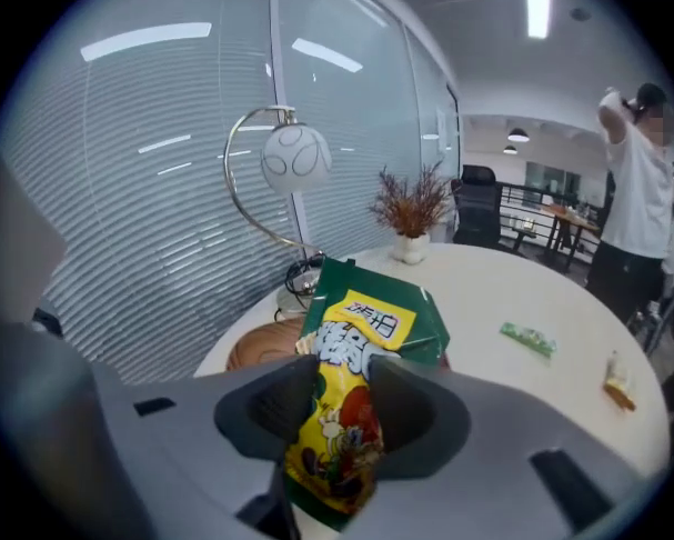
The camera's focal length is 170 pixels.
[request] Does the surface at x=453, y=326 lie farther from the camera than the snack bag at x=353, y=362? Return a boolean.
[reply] True
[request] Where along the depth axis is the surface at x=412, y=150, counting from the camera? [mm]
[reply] Roughly 922 mm.
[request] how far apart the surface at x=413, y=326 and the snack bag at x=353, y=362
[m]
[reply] Roughly 0.047 m.
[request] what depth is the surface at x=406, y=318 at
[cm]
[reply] 10.7 cm, roughly.
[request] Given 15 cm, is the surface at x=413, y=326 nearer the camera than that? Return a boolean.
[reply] True
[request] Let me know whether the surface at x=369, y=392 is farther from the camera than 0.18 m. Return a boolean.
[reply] False
